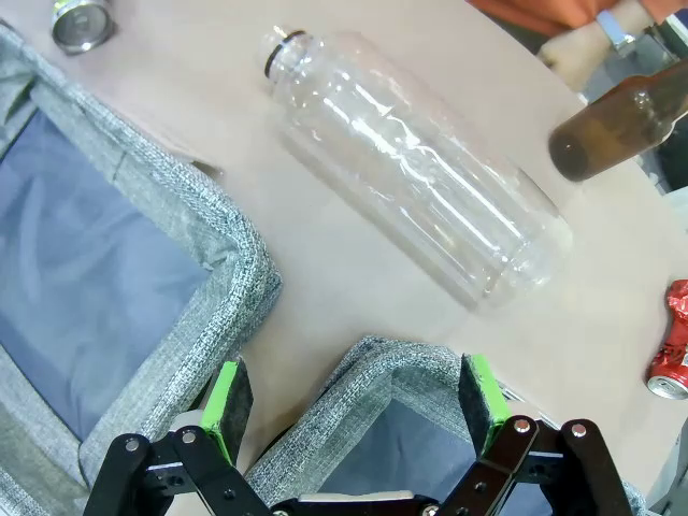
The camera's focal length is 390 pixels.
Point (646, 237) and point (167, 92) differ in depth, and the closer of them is point (167, 92).
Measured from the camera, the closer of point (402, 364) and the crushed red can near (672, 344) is point (402, 364).
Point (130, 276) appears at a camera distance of 9.3 in.
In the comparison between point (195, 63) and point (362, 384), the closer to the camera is point (362, 384).
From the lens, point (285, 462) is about 6.5 in away.
